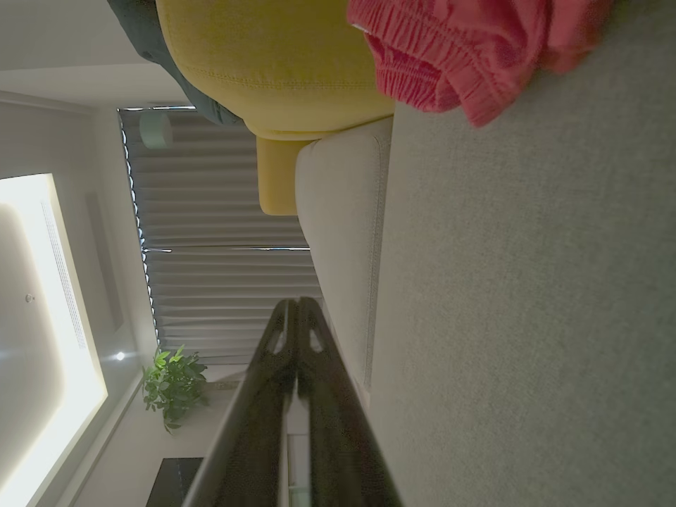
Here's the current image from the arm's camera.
Are the camera and the garment seen at (462, 49) more than 7 cm apart? (yes/no) Answer: yes
depth of the plant seen at (174, 383)
Use a full sentence. Answer: The plant seen at (174, 383) has a depth from the camera of 322.7 cm.
How far away does the spot at pixel (674, 406) sit from the point where this was shot? Use a full sentence. Answer: From where the picture was taken, the spot at pixel (674, 406) is about 11.6 cm away.
Which of the spot at pixel (32, 53) or the spot at pixel (512, 105) is the shorter distance from the camera? Use a full sentence. Answer: Out of the spot at pixel (32, 53) and the spot at pixel (512, 105), closest to the camera is the spot at pixel (512, 105).
Distance to the spot at pixel (506, 171) exceeds distance to the spot at pixel (548, 305) by how much? Use a full sentence. Answer: The range offset of the spot at pixel (506, 171) beyond the spot at pixel (548, 305) is 2.6 cm.
I want to know how far the spot at pixel (237, 262) is from the camera. Use a full sentence. Answer: The camera's distance to the spot at pixel (237, 262) comes out to 386.5 cm.
How far does the spot at pixel (139, 398) lie from the point of view of this shot? Use a full sentence. Answer: The camera is separated from the spot at pixel (139, 398) by 355.2 cm.
So how far is the garment seen at (462, 49) from the plant seen at (174, 383)? Use a full sentence. Answer: The estimated distance from the plant seen at (174, 383) to the garment seen at (462, 49) is 377.1 cm.
